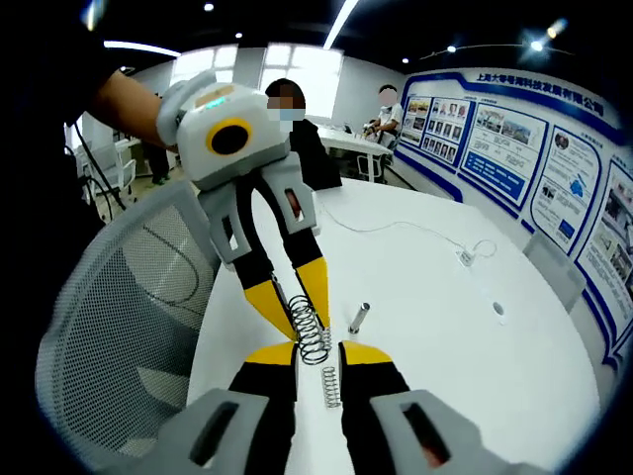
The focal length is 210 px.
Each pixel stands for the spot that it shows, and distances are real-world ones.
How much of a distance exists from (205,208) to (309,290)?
9.8 cm

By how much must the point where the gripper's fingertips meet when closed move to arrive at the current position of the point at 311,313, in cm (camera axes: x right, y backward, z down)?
(-1.0, -1.2, -1.5)

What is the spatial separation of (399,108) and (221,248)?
2.991 m

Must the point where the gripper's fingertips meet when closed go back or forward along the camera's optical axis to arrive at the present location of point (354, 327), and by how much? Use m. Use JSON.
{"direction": "forward", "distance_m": 0.148}

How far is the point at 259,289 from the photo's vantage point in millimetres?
131

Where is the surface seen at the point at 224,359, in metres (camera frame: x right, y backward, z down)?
(-0.120, -0.214, 0.144)

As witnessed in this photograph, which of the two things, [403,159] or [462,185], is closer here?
[462,185]

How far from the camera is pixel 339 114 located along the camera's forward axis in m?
3.867

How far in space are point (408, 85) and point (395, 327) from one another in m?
4.979

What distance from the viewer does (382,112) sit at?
238.1cm

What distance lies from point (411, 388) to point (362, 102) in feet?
15.906

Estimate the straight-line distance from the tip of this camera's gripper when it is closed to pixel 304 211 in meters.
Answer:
0.088

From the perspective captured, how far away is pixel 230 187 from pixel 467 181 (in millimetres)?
2964

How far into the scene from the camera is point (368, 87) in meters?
3.486

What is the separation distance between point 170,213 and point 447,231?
759mm

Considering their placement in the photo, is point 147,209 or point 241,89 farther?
point 147,209

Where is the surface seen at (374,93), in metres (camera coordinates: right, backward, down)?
(1.185, -3.565, -3.298)

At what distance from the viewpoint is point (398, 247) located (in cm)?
48.1

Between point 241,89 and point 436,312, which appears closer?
point 241,89

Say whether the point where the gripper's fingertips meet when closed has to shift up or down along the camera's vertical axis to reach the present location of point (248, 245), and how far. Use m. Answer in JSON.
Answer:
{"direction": "up", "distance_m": 0.061}

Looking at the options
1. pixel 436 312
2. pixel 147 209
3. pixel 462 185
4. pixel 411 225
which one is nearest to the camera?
pixel 147 209

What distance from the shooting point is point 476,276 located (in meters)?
0.434

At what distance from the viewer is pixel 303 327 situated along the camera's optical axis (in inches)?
5.22

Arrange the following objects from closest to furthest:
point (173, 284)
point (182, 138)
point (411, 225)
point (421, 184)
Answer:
point (182, 138), point (173, 284), point (411, 225), point (421, 184)

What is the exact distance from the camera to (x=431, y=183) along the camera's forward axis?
2.998m

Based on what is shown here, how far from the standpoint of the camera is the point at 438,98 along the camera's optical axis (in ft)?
7.982

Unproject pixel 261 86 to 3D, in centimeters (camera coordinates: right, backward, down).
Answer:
(-123.3, -335.7, -334.8)
